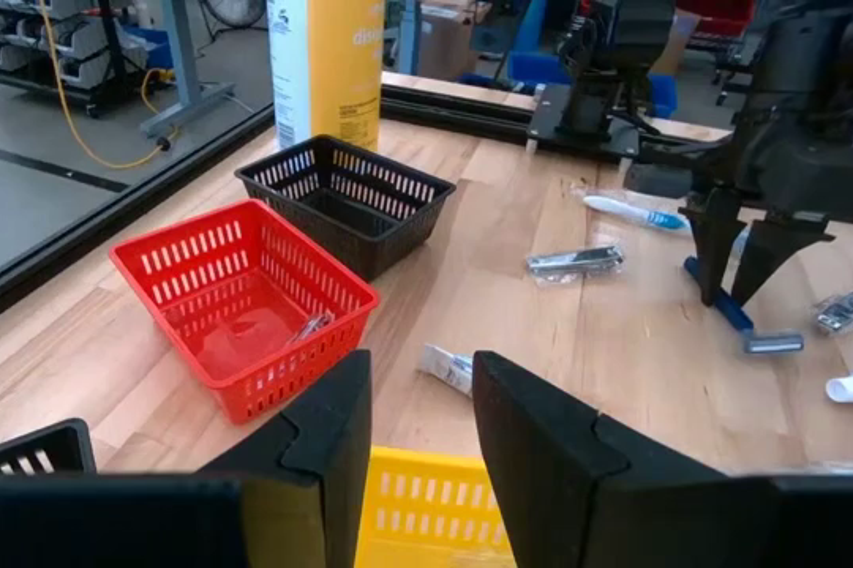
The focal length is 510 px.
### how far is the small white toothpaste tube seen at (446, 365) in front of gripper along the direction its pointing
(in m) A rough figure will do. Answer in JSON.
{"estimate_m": 0.19}

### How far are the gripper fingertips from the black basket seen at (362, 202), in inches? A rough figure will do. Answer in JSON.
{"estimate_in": 15}

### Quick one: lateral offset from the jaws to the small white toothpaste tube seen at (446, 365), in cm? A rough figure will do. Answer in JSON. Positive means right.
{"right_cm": 3}

